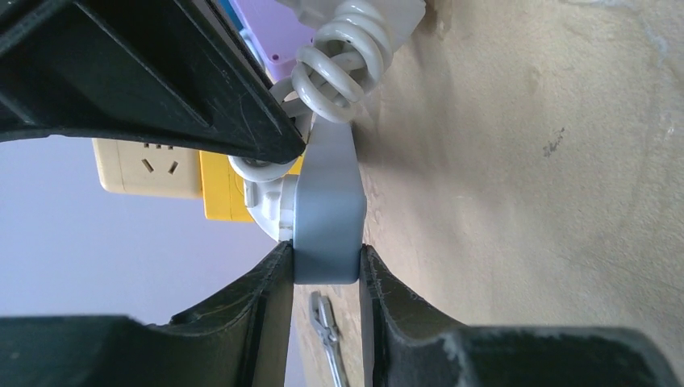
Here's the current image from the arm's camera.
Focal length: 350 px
Can you tell how far pixel (x=323, y=155) is from the camera? No need to be exact. Answer: 16 cm
What's the depth of pixel (x=450, y=51) in this frame? No need to be exact. Answer: 17 cm
Can you tell how far pixel (x=468, y=280) is from the camera? No need to be exact. Answer: 18 cm
